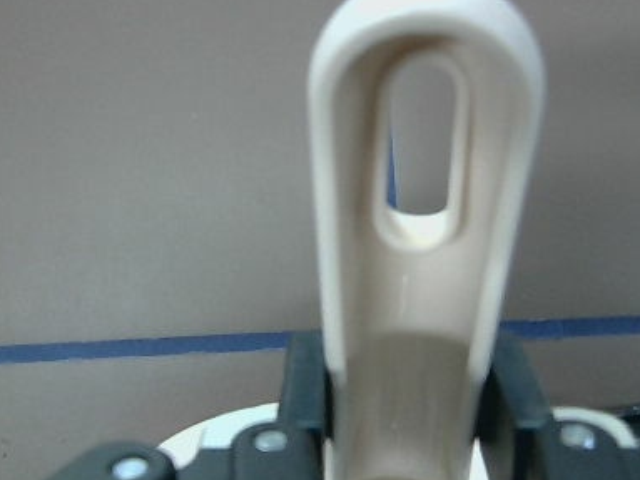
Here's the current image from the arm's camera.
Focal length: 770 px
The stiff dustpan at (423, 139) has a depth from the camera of 40.0 cm.
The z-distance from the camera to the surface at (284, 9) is 40.6 cm.
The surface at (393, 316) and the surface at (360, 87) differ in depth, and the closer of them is the surface at (360, 87).
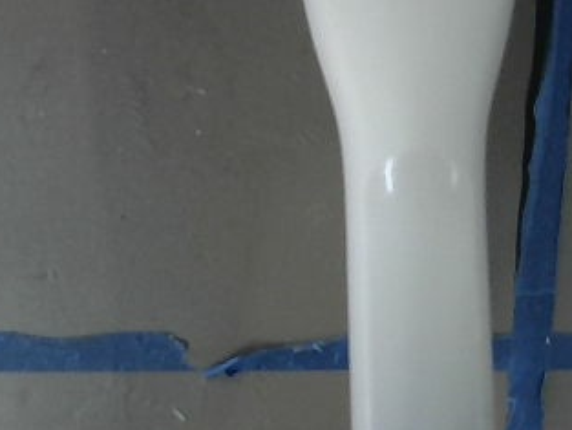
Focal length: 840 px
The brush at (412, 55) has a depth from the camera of 13.8 cm.
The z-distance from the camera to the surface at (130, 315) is 20.3 cm.
